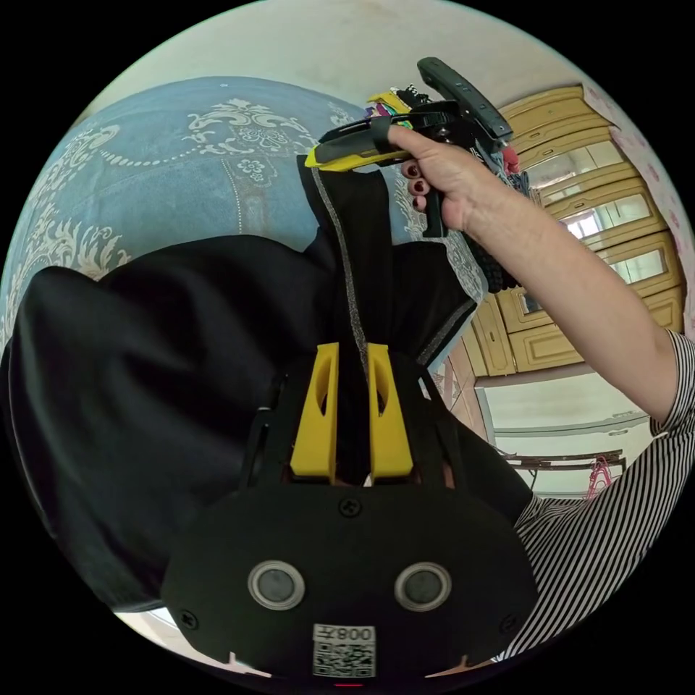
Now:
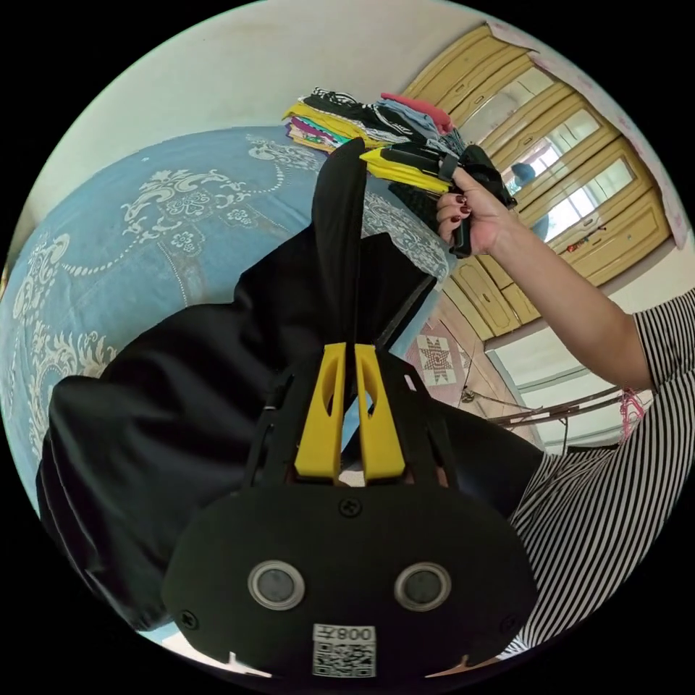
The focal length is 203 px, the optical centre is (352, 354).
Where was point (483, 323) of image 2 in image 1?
[481, 359]
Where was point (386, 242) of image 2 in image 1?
[443, 254]
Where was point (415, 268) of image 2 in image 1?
[460, 288]
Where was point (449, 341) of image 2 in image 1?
[447, 367]
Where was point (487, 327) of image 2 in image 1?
[484, 365]
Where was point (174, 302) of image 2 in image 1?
[225, 225]
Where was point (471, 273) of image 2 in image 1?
[485, 308]
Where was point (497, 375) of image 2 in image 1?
[479, 412]
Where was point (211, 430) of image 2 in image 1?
[239, 396]
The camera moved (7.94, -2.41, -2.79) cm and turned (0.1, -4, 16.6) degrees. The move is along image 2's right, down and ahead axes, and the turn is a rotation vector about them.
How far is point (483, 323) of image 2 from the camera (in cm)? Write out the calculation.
In image 1: (481, 359)
Lens distortion: too large to triangulate
Depth ≈ 150.3 cm
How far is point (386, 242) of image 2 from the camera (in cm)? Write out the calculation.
In image 1: (443, 254)
Lens distortion: too large to triangulate
Depth ≈ 41.2 cm
